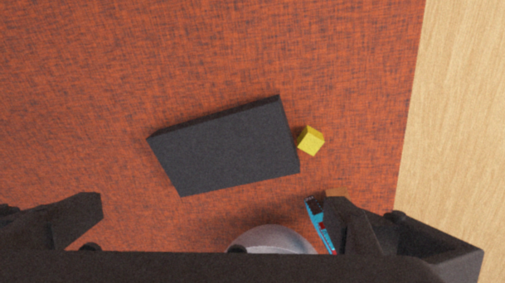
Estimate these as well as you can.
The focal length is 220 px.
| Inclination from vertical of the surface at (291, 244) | 8° |
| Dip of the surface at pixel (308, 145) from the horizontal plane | 0° |
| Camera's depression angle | 62° |
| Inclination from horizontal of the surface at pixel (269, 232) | 67° |
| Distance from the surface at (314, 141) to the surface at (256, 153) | 3.0 inches |
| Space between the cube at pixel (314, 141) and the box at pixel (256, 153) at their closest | 0.2 inches |
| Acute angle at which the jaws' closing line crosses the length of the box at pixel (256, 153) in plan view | 19° |
